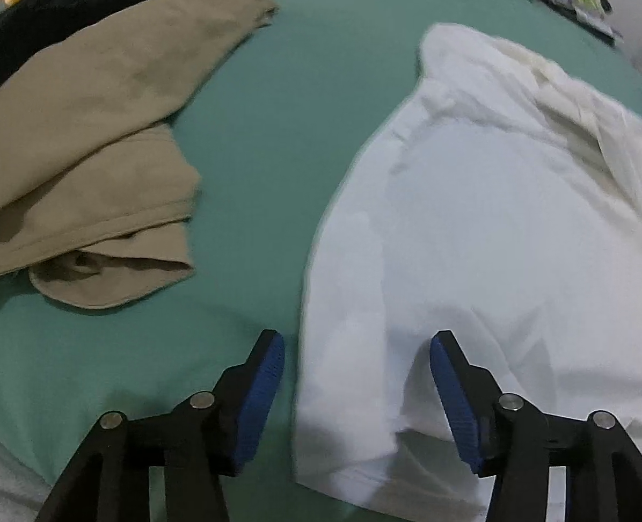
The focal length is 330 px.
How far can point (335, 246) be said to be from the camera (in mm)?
136

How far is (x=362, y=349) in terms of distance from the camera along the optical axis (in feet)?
0.385

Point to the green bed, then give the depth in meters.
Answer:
(308, 77), 0.192 meters

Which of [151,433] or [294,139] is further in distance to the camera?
[294,139]

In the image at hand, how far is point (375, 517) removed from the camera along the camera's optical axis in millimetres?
93

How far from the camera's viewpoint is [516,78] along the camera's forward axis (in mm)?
218

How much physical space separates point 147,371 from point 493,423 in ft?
0.362

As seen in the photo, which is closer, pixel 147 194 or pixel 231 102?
pixel 147 194

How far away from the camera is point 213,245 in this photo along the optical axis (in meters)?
0.133

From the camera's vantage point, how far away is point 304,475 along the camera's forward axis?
0.098 metres

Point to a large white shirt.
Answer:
(513,233)

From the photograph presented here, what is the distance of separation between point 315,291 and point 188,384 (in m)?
0.059

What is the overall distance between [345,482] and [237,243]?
101 millimetres

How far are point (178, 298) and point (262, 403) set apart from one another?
2.16 inches

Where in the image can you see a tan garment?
(73,141)

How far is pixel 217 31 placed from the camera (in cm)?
18.3

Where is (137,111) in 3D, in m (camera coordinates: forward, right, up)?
(0.129, -0.089, 0.069)

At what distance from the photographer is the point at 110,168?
111 millimetres

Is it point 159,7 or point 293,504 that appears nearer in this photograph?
point 293,504

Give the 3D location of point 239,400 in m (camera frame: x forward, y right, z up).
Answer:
(0.078, -0.021, -0.035)
